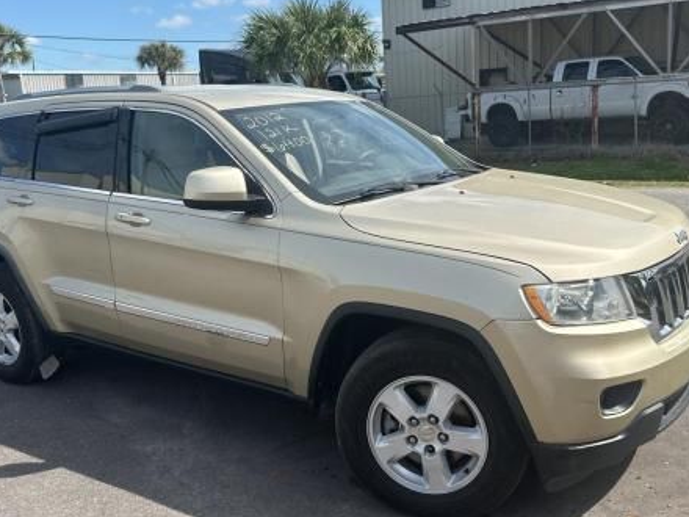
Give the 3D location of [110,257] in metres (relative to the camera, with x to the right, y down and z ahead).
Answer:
(-1.24, -0.01, 4.22)

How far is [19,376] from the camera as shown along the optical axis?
5.05 metres

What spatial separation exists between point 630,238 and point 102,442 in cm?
285

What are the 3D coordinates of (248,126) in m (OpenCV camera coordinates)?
(-0.47, -0.65, 3.85)

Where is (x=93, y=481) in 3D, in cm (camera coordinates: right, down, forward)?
(-119, 105, 378)

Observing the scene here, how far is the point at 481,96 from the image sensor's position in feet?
60.2

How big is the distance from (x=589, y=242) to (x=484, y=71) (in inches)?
859

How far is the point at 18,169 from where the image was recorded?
4.92 metres

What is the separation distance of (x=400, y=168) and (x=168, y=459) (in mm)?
1878

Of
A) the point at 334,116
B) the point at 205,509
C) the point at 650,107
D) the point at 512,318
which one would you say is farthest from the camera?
the point at 650,107

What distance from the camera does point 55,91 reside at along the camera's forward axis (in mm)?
4912

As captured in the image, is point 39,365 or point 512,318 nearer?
point 512,318

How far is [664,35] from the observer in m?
21.2

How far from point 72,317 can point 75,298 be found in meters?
0.15

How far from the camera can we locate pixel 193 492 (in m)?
3.61

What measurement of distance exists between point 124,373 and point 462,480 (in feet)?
9.26

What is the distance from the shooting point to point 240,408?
179 inches

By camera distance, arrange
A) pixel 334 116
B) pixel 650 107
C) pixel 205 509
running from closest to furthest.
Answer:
1. pixel 205 509
2. pixel 334 116
3. pixel 650 107

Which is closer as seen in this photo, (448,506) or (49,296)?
(448,506)

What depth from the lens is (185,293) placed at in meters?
3.87

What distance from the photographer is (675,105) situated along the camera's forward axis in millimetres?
15416

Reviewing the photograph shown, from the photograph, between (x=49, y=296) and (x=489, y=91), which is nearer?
(x=49, y=296)

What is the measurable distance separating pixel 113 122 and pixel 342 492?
91.8 inches
